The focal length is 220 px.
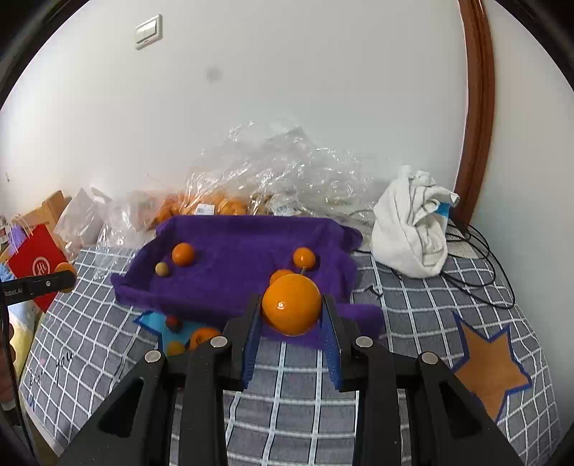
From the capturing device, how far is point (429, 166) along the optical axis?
1.495ft

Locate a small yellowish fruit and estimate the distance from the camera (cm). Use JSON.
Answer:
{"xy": [161, 269], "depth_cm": 32.3}

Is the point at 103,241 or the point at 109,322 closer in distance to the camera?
the point at 109,322

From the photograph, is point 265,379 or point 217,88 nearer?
point 265,379

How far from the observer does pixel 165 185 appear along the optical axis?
54.1 centimetres

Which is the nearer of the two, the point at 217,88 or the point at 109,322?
the point at 109,322

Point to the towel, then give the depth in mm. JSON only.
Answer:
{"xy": [237, 283], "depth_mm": 319}

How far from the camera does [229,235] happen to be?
0.410 metres

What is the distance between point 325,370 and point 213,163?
0.454 m

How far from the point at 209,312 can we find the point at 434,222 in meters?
0.379

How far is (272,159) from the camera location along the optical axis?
0.457 meters

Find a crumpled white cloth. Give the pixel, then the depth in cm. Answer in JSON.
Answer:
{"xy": [413, 222], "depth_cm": 31.3}

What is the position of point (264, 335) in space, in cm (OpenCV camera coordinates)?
(-3.3, 11.0, 25.1)

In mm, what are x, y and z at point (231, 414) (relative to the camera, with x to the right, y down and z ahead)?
(-63, 177, 174)

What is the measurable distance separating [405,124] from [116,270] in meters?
0.705

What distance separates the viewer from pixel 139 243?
1.306 feet

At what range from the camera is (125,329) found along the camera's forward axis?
24.9 centimetres

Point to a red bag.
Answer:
(36, 262)

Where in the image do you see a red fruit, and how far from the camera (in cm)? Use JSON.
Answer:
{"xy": [173, 322], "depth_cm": 24.9}

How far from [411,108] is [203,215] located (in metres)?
0.516

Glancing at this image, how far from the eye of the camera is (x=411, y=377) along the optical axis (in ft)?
0.200

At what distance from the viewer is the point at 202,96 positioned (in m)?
0.397
